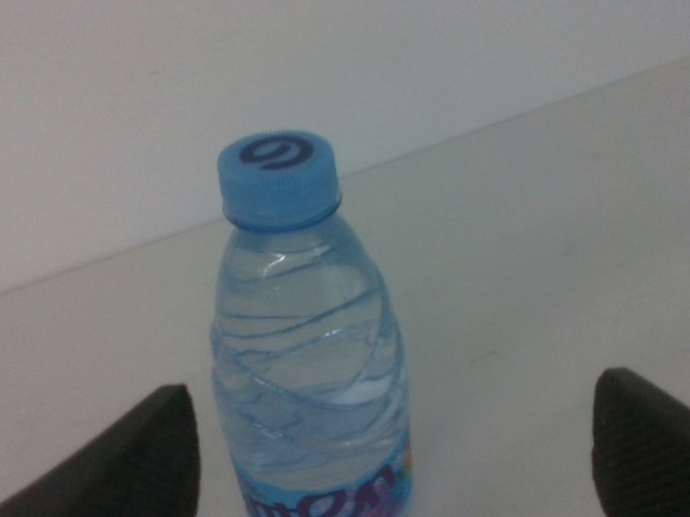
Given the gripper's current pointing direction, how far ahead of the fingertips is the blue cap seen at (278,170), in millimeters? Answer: Around 73 mm to go.
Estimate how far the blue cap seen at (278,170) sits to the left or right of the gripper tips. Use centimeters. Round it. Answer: It comes to 3 cm to the left.
